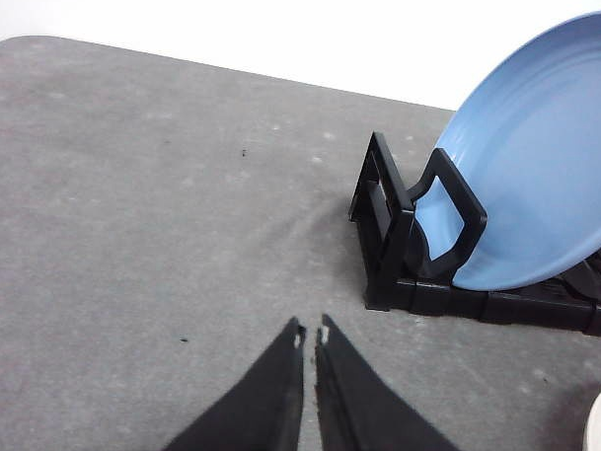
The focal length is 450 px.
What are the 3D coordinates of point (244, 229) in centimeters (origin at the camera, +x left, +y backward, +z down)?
(4.4, -35.4, 0.3)

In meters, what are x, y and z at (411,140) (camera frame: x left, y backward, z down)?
(-0.145, -0.584, -0.111)

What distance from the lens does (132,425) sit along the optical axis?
210mm

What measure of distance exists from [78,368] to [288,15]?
0.577 m

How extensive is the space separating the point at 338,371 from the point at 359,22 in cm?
65.6

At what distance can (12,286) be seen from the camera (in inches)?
10.52

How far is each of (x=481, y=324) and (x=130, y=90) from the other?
0.475 m

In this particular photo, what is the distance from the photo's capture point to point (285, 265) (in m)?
0.326

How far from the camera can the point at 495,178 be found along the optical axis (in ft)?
1.141

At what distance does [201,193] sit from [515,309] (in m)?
0.260

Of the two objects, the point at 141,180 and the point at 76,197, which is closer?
the point at 76,197

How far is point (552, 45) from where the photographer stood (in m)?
0.329

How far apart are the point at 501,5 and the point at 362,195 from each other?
1.489 feet

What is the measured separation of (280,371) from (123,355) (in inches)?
6.95

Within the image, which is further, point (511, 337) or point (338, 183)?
point (338, 183)

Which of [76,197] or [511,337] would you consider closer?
[511,337]

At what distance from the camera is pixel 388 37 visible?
66.5 cm

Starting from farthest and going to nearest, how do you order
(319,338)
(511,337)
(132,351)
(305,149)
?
1. (305,149)
2. (511,337)
3. (132,351)
4. (319,338)

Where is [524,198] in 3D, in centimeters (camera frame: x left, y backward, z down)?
(-15.7, -31.2, -1.9)

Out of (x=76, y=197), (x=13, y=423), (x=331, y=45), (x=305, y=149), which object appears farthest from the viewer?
(x=331, y=45)

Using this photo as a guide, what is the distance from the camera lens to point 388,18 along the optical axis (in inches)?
25.62

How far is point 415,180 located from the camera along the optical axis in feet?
1.608

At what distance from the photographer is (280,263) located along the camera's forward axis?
327 mm
